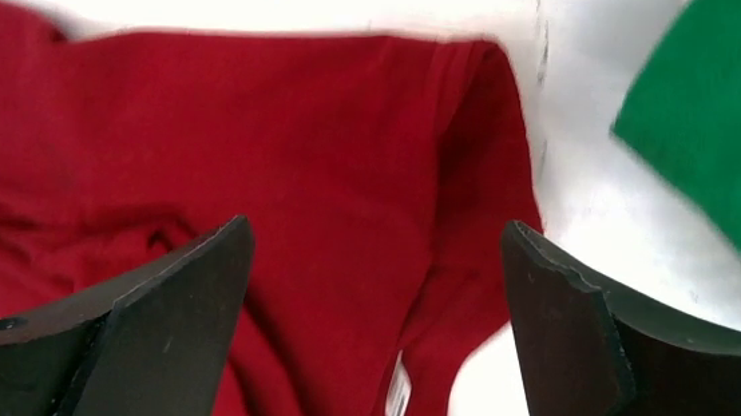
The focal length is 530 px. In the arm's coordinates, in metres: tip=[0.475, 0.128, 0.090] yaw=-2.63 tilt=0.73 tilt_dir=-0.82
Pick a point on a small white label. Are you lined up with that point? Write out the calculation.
Small white label: pixel (401, 385)
Spot straight below the gripper: (413, 188)
Gap right in the image ≈ -0.005 m
Gap up in the image ≈ -0.089 m
Image right, in the arm's axes = (cos(yaw), sin(yaw)) = (cos(-2.63), sin(-2.63)) = (-0.872, -0.490)
Image up, in the arm's axes = (-sin(yaw), cos(yaw)) = (0.490, -0.872)
Move = gap right × image right + gap up × image up = -0.005 × (-0.872, -0.490) + (-0.089) × (0.490, -0.872) = (-0.039, 0.080) m
New position = tip + move = (0.475, 0.128) + (-0.039, 0.080) = (0.436, 0.208) m
Distance to move = √((-0.039)² + 0.080²) = 0.089 m
Lined up (within 0.02 m)? 0.089 ≥ 0.02, so no
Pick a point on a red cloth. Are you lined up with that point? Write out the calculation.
Red cloth: pixel (372, 151)
Spot straight below the gripper: (413, 188)
Gap right in the image ≈ -0.018 m
Gap up in the image ≈ 0.013 m
Image right, in the arm's axes = (cos(yaw), sin(yaw)) = (cos(-2.63), sin(-2.63)) = (-0.872, -0.490)
Image up, in the arm's axes = (-sin(yaw), cos(yaw)) = (0.490, -0.872)
Move = gap right × image right + gap up × image up = -0.018 × (-0.872, -0.490) + 0.013 × (0.490, -0.872) = (0.022, -0.003) m
New position = tip + move = (0.475, 0.128) + (0.022, -0.003) = (0.497, 0.125) m
Distance to move = √(0.022² + (-0.003)²) = 0.022 m
Lined up (within 0.02 m)? 0.022 ≥ 0.02, so no
